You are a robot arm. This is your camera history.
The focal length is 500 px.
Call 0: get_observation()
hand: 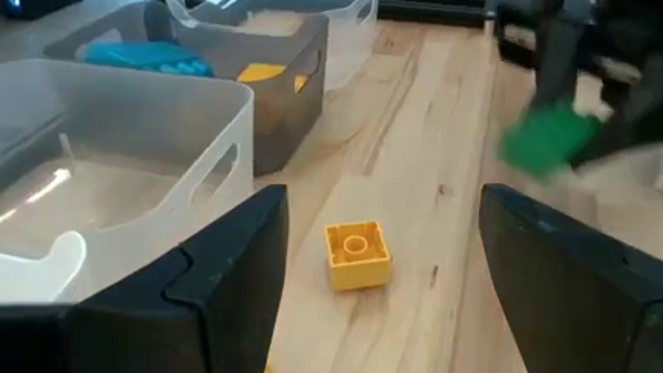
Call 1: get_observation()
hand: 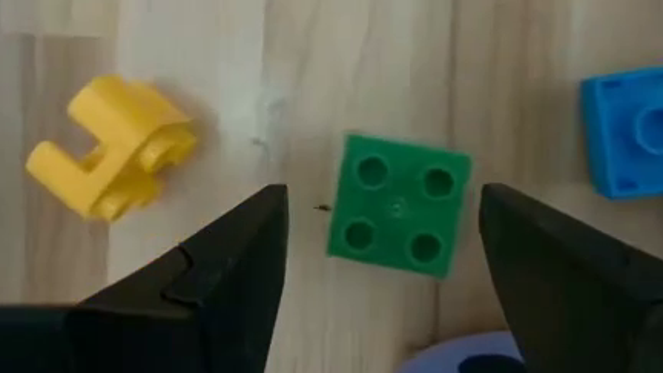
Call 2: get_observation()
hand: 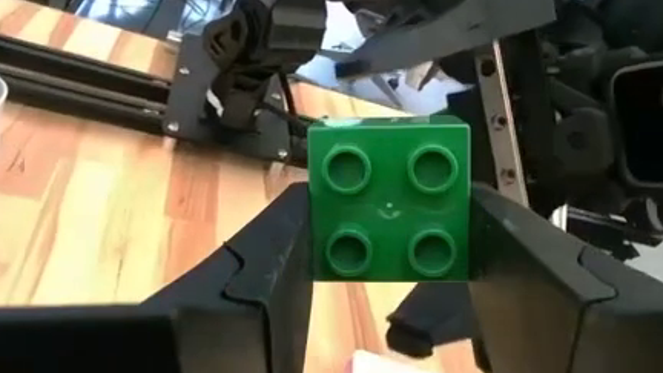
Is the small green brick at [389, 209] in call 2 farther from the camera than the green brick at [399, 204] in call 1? No.
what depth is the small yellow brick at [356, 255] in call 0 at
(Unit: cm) 27 centimeters.
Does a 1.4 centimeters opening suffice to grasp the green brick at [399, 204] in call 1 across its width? No.
